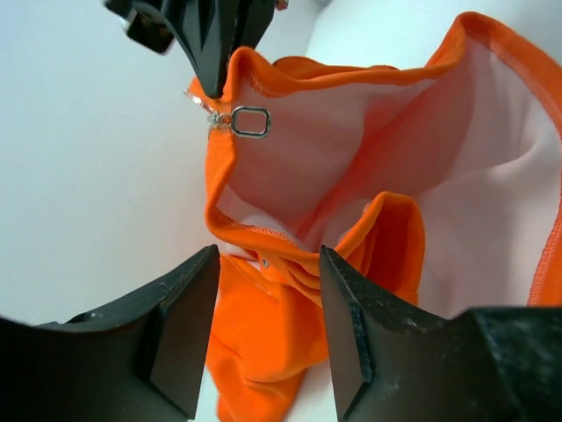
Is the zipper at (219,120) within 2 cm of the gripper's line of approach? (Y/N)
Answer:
N
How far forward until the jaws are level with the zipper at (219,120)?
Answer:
The zipper at (219,120) is 93 mm ahead.
